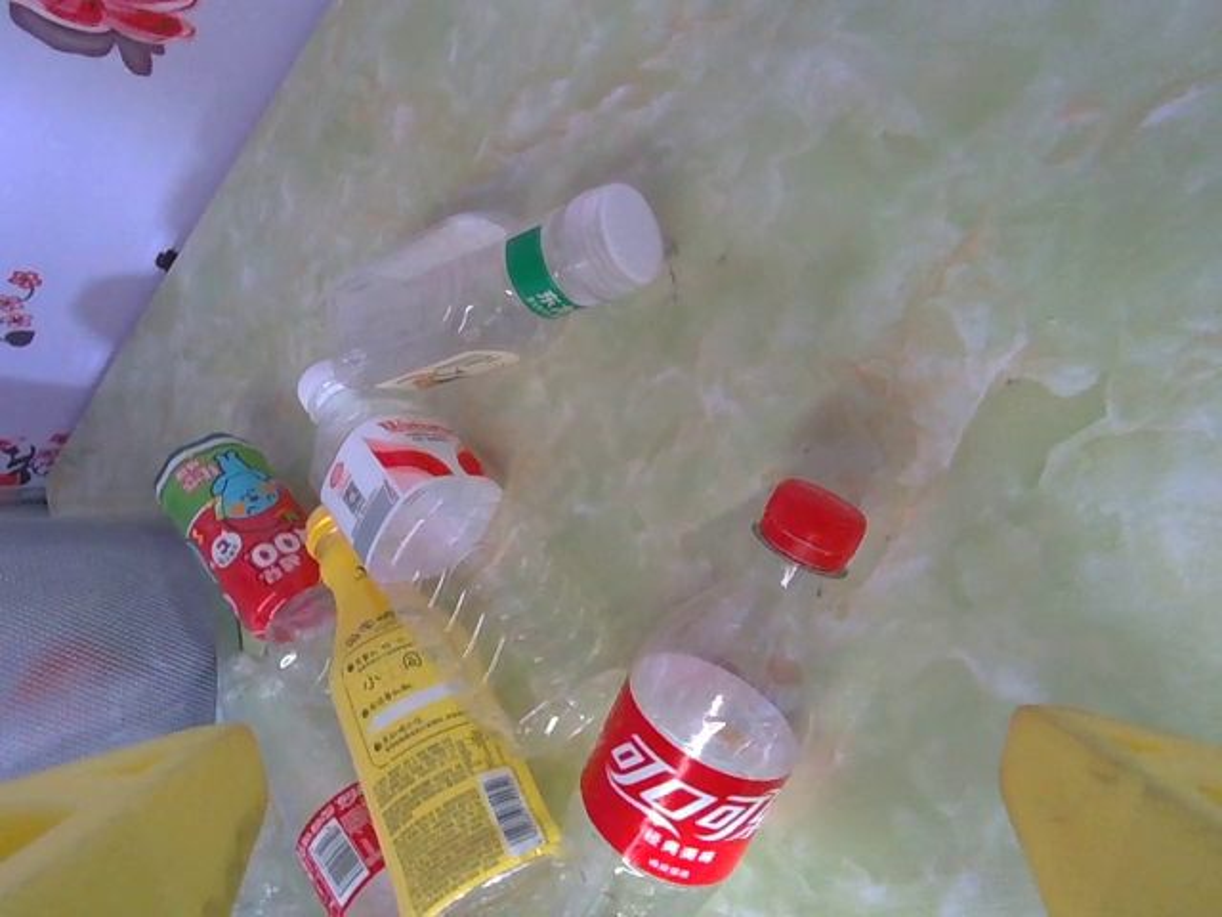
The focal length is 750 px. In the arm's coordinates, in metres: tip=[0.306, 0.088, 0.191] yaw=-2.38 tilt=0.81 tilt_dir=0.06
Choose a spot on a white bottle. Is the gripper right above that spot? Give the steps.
White bottle: pixel (409, 495)
Spot straight below the gripper: (986, 592)
Error right in the picture: about -0.207 m
Error up in the picture: about 0.036 m
Picture right, in the arm's axes = (cos(yaw), sin(yaw)) = (cos(-2.38), sin(-2.38)) = (-0.724, -0.690)
Picture up, in the arm's axes = (-sin(yaw), cos(yaw)) = (0.690, -0.724)
Move = error right * picture right + error up * picture up = -0.207 * (-0.724, -0.690) + 0.036 * (0.690, -0.724) = (0.175, 0.117) m
Target = tip + move = (0.306, 0.088) + (0.175, 0.117) = (0.481, 0.205) m
Length of the move = sqrt(0.175^2 + 0.117^2) = 0.211 m
Lined up (within 0.02 m)? 0.211 >= 0.02, so no
